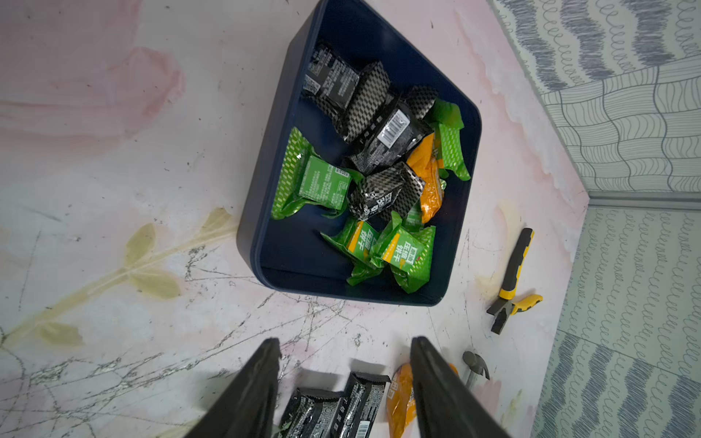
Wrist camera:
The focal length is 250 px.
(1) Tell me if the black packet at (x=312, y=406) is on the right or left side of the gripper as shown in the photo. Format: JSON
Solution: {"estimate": "left"}
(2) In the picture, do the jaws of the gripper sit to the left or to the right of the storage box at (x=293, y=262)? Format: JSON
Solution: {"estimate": "right"}
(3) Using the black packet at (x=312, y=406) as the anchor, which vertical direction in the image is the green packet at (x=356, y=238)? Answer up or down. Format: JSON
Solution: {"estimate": "up"}
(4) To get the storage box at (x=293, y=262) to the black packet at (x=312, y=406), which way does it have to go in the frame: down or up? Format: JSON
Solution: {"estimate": "down"}
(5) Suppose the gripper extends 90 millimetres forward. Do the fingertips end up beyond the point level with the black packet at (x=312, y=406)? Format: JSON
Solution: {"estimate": true}
